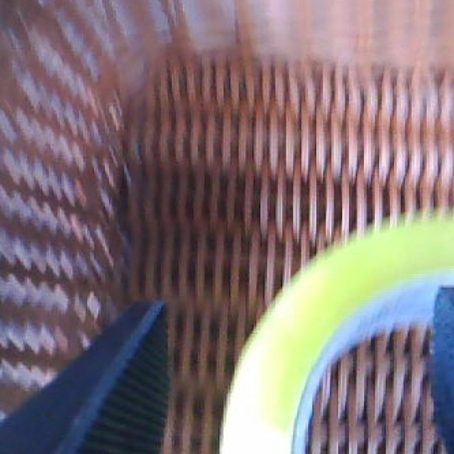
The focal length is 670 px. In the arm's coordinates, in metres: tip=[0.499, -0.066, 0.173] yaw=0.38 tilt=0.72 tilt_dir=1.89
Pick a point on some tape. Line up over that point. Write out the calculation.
Tape: at (375, 282)
Where the gripper would land: (297, 379)
Error right in the picture ≈ 0.019 m
Error up in the picture ≈ 0.024 m
Picture right, in the arm's axes = (cos(yaw), sin(yaw)) = (cos(0.38), sin(0.38)) = (0.929, 0.371)
Picture up, in the arm's axes = (-sin(yaw), cos(yaw)) = (-0.371, 0.929)
Move = error right * picture right + error up * picture up = 0.019 * (0.929, 0.371) + 0.024 * (-0.371, 0.929) = (0.009, 0.029) m
Goal = tip + move = (0.499, -0.066) + (0.009, 0.029) = (0.508, -0.037) m
Length of the move = sqrt(0.009^2 + 0.029^2) = 0.030 m
Lined up already (within 0.02 m)? 0.030 >= 0.02, so no
